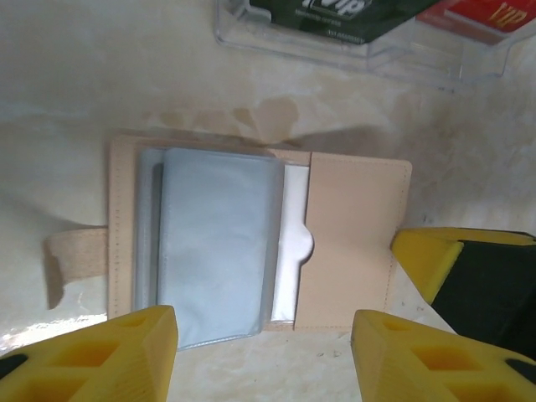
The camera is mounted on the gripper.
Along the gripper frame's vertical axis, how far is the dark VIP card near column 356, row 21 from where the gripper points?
Move 8.2 cm up.

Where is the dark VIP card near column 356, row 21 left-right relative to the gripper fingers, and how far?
Something like 4.6 cm to the right.

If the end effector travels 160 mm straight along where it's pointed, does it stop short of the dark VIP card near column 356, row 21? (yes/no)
No.

